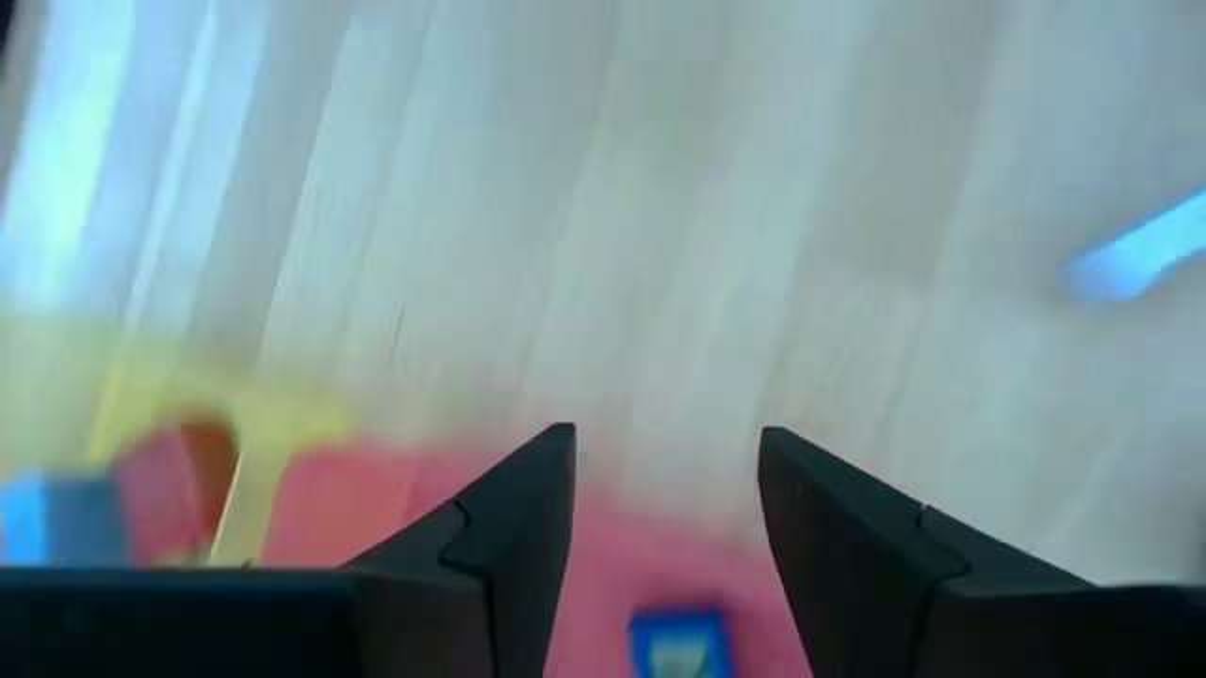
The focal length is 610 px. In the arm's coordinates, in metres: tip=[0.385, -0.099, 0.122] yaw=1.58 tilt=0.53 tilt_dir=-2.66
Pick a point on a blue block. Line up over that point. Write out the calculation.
Blue block: pixel (675, 639)
Going straight down, the gripper lands at: (722, 432)
Gap right in the picture ≈ -0.017 m
Gap up in the picture ≈ -0.074 m
Picture right, in the arm's axes = (cos(yaw), sin(yaw)) = (cos(1.58), sin(1.58)) = (-0.009, 1.000)
Picture up, in the arm's axes = (-sin(yaw), cos(yaw)) = (-1.000, -0.009)
Move = gap right · picture right + gap up · picture up = -0.017 · (-0.009, 1.000) + (-0.074) · (-1.000, -0.009) = (0.074, -0.016) m
Goal = tip + move = (0.385, -0.099) + (0.074, -0.016) = (0.459, -0.115) m
Distance to move = √(0.074² + (-0.016)²) = 0.076 m
Lined up to begin with (within 0.02 m)? 0.076 ≥ 0.02, so no
